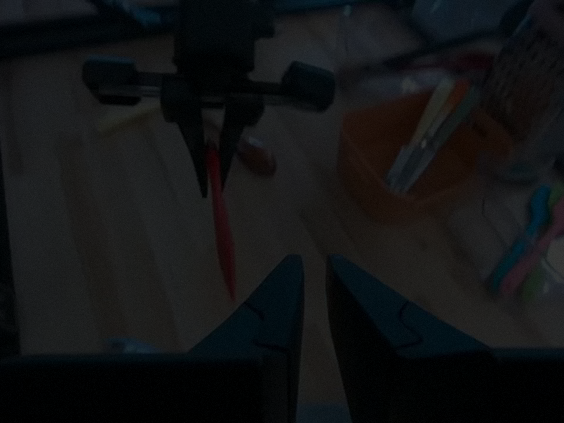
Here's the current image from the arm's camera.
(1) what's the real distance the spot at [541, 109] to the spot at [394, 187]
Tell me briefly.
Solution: Approximately 0.198 m.
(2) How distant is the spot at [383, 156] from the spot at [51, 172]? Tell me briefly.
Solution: Somewhere around 0.439 m.
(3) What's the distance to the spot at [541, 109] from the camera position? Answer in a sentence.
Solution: It's roughly 0.460 m from the lens.
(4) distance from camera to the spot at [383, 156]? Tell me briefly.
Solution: Roughly 0.543 m.
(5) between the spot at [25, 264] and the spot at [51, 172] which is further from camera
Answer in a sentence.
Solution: The spot at [51, 172] is more distant.
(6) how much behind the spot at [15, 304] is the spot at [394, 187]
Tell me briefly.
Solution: Around 0.107 m, I think.
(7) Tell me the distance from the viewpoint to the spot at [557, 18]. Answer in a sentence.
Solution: I'd say 0.413 m.
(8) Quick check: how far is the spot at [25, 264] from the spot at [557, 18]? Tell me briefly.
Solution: Approximately 0.637 m.
